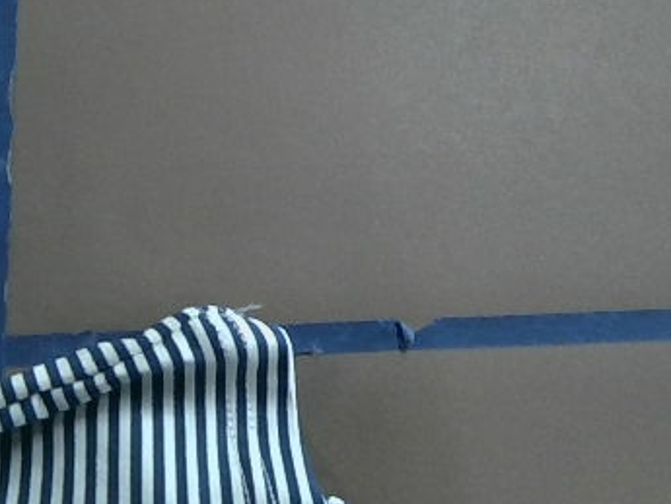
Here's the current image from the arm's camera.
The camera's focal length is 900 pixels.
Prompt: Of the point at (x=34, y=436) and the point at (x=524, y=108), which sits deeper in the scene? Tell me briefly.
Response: The point at (x=524, y=108) is the more distant one.

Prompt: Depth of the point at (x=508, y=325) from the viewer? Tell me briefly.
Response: Approximately 0.283m.

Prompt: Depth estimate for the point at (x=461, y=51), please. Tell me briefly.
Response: The depth is 0.308m.

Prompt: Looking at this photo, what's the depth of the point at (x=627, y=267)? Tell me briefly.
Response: Estimated at 0.290m.

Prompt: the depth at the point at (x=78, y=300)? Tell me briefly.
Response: I'd say 0.279m.

